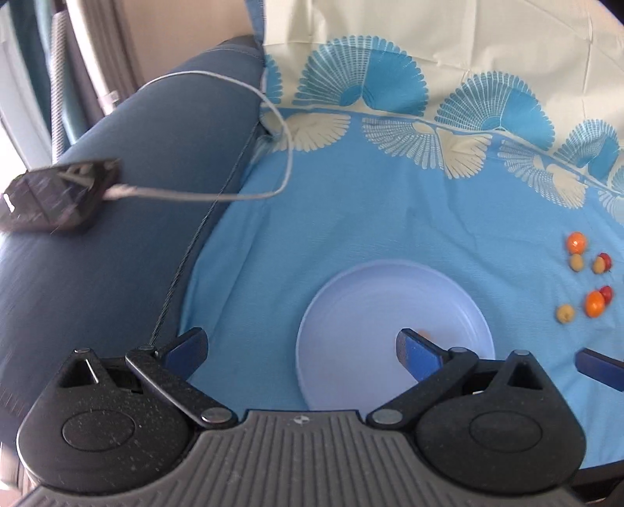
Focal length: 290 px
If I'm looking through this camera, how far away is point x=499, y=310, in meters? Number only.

0.275

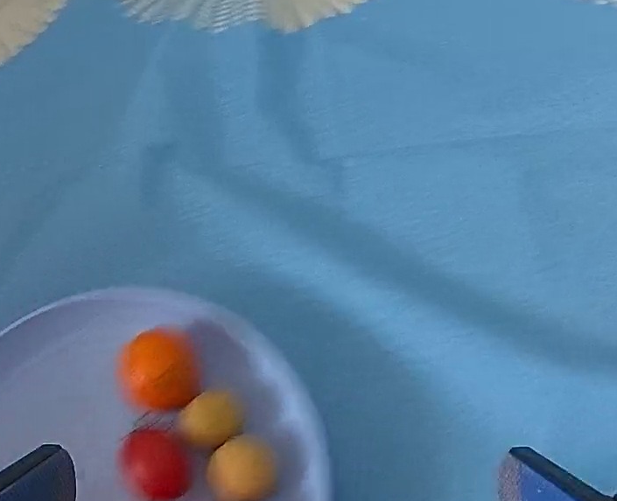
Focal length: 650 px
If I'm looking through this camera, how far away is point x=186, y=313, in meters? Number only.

0.287

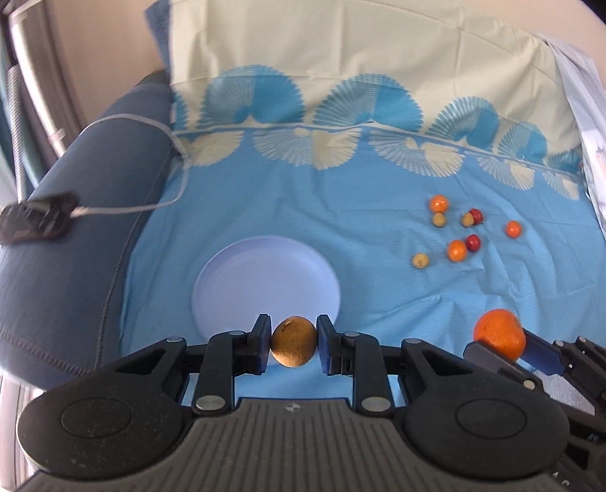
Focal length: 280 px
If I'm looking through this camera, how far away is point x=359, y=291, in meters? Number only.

0.391

